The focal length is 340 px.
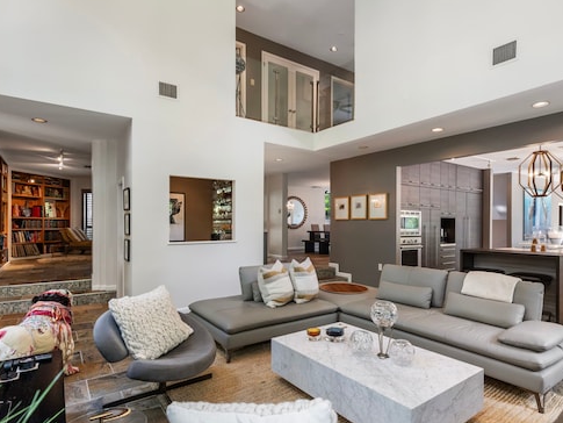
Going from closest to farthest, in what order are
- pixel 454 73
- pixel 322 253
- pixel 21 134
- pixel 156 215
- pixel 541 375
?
pixel 541 375, pixel 454 73, pixel 156 215, pixel 21 134, pixel 322 253

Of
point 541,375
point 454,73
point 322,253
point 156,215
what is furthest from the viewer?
point 322,253

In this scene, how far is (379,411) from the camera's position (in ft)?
6.47

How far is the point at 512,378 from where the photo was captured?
245 cm

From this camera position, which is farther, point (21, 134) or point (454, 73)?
point (21, 134)

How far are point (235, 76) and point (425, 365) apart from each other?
204 inches

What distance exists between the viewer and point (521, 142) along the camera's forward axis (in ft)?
14.6

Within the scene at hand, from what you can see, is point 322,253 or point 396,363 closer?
point 396,363

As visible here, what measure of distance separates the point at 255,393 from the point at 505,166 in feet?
25.7

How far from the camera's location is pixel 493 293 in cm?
318

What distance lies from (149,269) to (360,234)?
4113 millimetres

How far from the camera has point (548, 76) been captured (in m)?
3.23

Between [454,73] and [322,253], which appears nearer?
[454,73]

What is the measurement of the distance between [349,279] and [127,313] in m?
5.26

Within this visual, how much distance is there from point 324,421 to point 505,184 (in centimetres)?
915

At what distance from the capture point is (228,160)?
18.8 ft

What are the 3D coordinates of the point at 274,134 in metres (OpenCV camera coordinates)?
(-0.10, -1.36, 6.20)

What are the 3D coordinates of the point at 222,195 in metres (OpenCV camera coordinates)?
(-1.01, -0.26, 6.13)

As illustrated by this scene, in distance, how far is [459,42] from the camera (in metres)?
4.03

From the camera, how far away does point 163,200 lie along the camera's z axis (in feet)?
16.8

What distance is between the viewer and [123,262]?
5.61 metres

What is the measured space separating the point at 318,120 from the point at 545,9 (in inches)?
156

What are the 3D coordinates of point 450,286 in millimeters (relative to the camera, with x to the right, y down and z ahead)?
(1916, 846, 3676)
